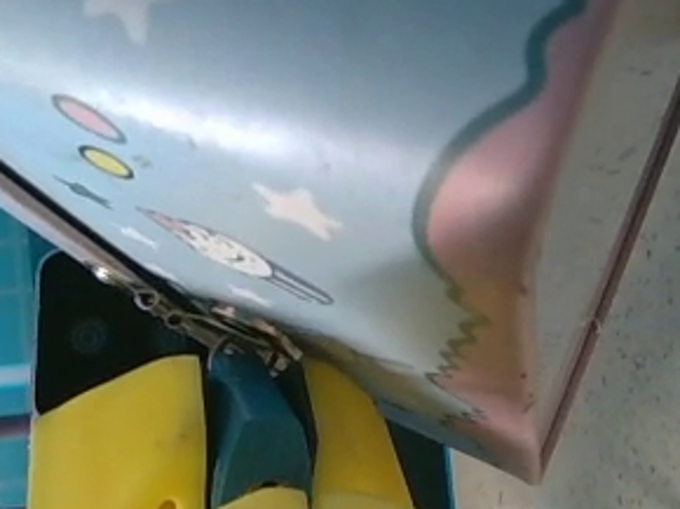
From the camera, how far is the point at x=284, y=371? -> 12.4 cm
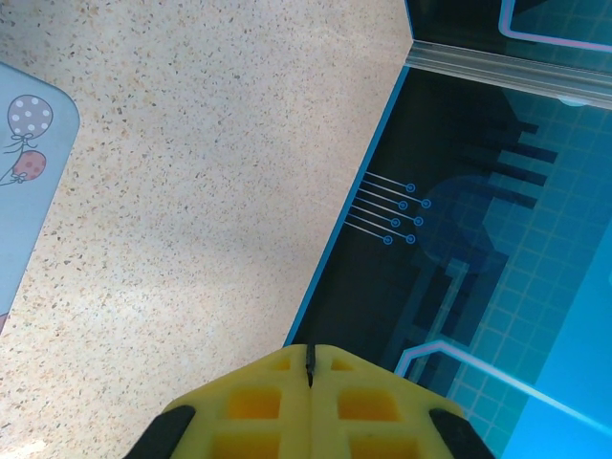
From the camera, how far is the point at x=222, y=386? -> 6.9 cm
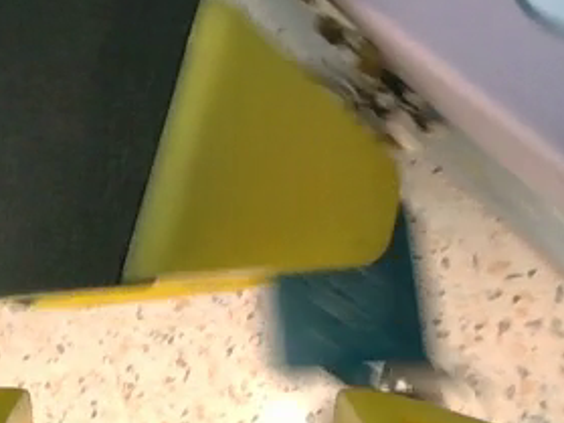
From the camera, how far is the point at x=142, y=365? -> 26.0 cm
